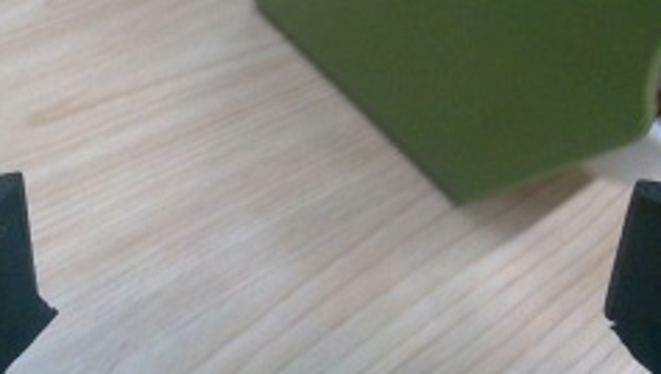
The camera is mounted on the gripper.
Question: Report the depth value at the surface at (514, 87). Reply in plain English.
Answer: Somewhere near 16 centimeters.

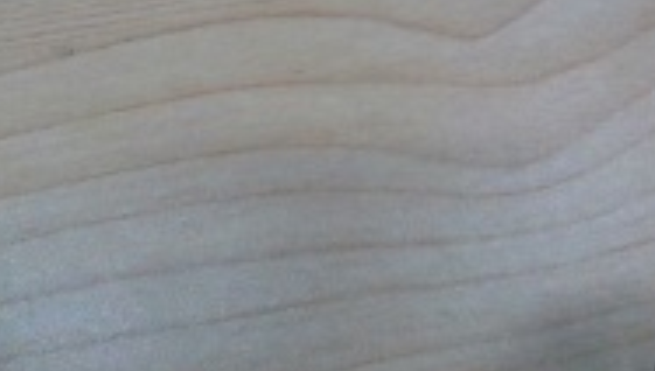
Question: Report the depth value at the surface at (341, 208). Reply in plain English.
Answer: Somewhere near 11 centimeters.

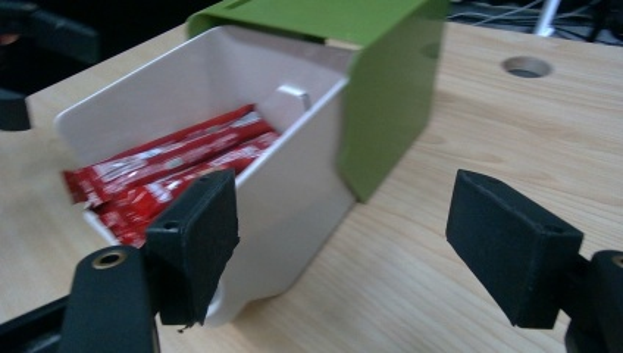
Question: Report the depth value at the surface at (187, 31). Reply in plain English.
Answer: Somewhere near 23 centimeters.

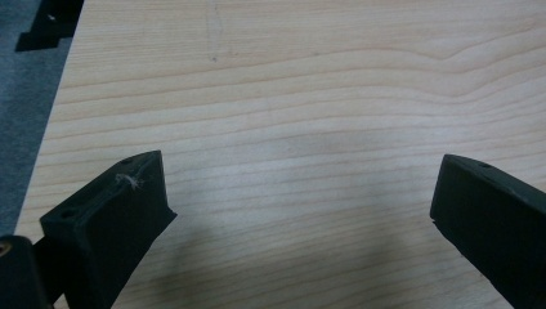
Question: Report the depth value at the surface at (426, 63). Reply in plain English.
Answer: Somewhere near 15 centimeters.

